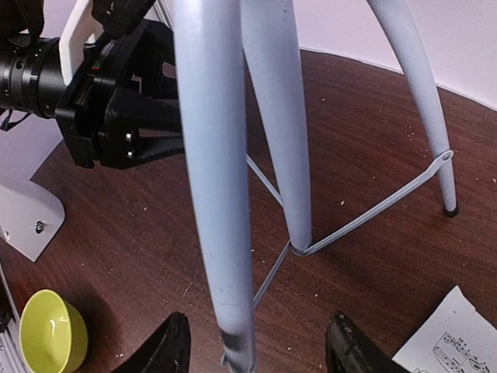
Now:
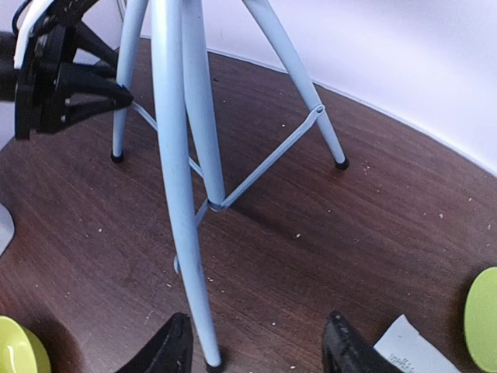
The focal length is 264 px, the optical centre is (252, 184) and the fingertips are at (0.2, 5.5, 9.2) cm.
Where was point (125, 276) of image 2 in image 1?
[167, 250]
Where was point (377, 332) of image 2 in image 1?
[423, 312]
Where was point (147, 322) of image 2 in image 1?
[185, 295]
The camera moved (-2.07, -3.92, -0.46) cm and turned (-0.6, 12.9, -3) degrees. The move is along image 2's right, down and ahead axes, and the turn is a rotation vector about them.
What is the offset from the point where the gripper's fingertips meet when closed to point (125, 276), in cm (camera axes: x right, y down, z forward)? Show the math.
In image 1: (167, 250)
Lens distortion: too large to triangulate
Estimated depth: about 27.2 cm
Right of the camera: about -14.9 cm
Down from the camera: about 10.7 cm
From the fingertips = (right, down, depth) - fingertips = (-14.9, 10.7, 27.2) - (0.2, 5.5, 9.2) = (-15.1, 5.2, 18.0) cm
Between the fingers? no
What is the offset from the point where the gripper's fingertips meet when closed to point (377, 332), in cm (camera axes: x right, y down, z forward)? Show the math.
In image 1: (423, 312)
Lens distortion: too large to triangulate
Estimated depth: about 24.2 cm
Right of the camera: about 14.0 cm
Down from the camera: about 16.6 cm
From the fingertips = (right, down, depth) - fingertips = (14.0, 16.6, 24.2) - (0.2, 5.5, 9.2) = (13.8, 11.1, 15.0) cm
Between the fingers? no
